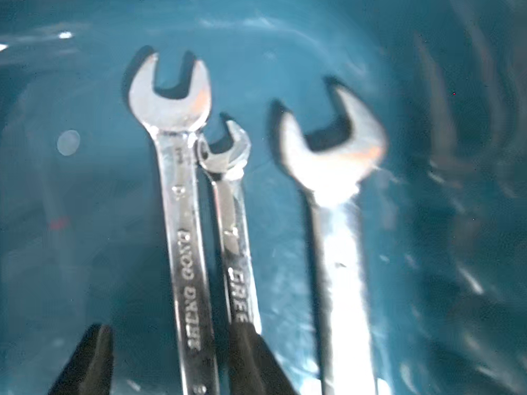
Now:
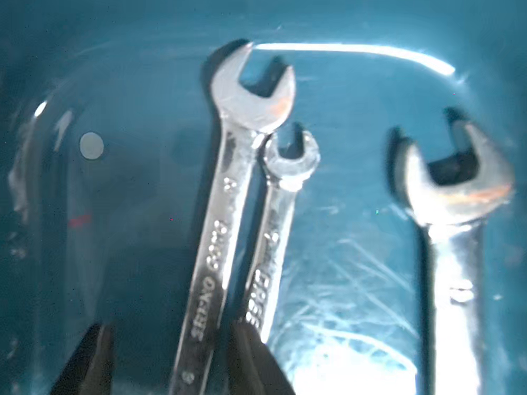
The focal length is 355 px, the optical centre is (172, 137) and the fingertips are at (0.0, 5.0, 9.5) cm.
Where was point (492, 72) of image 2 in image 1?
[360, 37]
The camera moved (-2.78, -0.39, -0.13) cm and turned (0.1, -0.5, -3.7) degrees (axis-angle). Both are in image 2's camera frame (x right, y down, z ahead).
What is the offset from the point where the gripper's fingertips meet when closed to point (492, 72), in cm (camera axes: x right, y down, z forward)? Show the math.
Same point in image 1: (360, 37)
Lens distortion: small
With the camera's turn undone = (360, 37) rotated by (-0.1, 0.5, 3.7) degrees = (370, 50)
Parallax in x = 370 − 492 = -122 px
Pixels from centre = 370 − 172 = 198 px
Depth = (focal length × move right − pixels from centre × move ahead) / parallax = (355 × (-2.78) − 198 × (-0.13)) / (-122) = (-986.9 − (-25.74)) / (-122) = -961.16 / (-122) = 7.9 cm
Right of the camera = (x − centre x) × depth / focal length = (492 − 172) × 7.9 / 355 = 7.1 cm
Down from the camera = (y − centre y) × depth / focal length = (72 − 137) × 7.9 / 355 = -1.4 cm
Offset = (right, down, depth) − fingertips = (7.1, -1.4, 7.9) − (0.0, 5.0, 9.5) = (7.1, -6.4, -1.6) cm
Between the fingers? no
